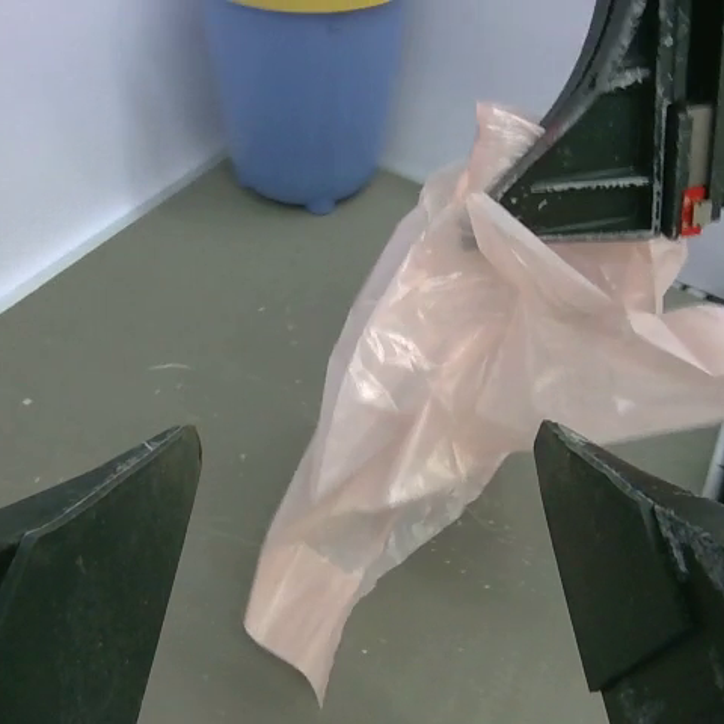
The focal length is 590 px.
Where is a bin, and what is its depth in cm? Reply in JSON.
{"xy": [303, 67], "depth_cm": 60.2}
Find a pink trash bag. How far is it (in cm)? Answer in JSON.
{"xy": [484, 332], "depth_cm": 27.2}
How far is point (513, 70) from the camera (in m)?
0.704
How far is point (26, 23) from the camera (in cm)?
56.0
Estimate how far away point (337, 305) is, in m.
0.668
